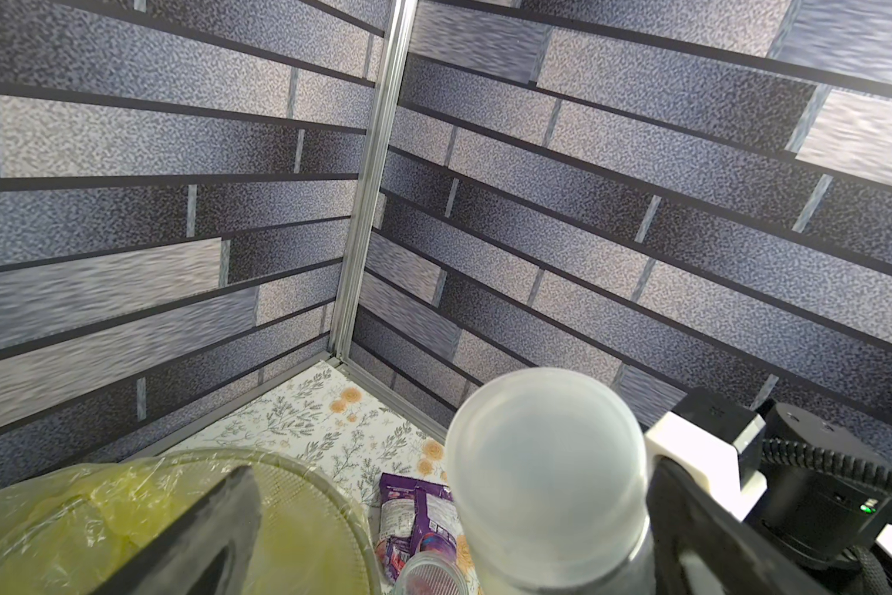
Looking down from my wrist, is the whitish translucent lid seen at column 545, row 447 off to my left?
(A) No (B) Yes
A
